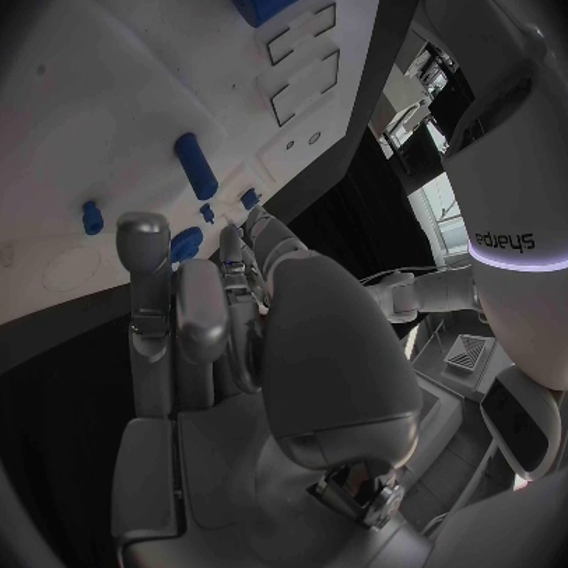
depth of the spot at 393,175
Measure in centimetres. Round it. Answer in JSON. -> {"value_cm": 131}
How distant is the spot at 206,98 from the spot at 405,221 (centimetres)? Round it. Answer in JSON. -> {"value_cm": 166}
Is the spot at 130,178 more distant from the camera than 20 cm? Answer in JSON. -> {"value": false}
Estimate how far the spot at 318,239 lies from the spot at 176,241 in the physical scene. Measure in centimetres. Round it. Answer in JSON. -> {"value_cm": 137}
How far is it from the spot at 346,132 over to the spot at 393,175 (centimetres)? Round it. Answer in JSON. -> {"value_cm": 136}
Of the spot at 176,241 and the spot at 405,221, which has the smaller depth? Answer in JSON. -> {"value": "spot at 176,241"}
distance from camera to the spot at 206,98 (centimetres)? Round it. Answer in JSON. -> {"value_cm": 10}
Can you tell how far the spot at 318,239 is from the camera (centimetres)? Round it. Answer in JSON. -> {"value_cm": 150}
